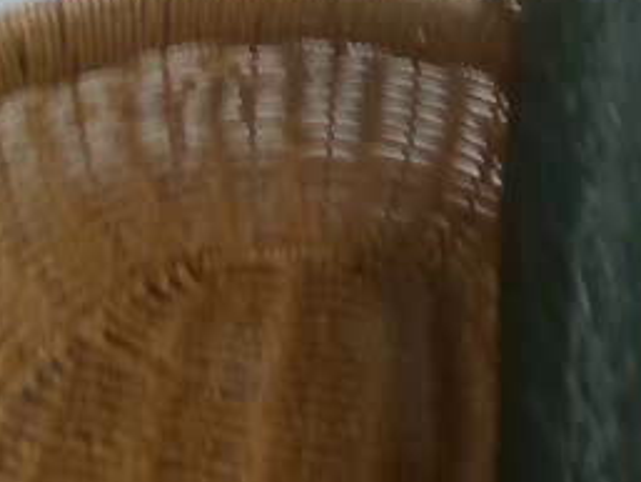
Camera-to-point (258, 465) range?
~393 millimeters
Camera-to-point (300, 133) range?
~443 millimeters
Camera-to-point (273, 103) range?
~440 millimeters
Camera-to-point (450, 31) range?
~426 millimeters
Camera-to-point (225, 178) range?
~442 millimeters
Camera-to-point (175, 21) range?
~424 millimeters
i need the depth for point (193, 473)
~391 millimeters
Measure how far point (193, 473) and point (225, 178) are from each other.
~93 millimeters
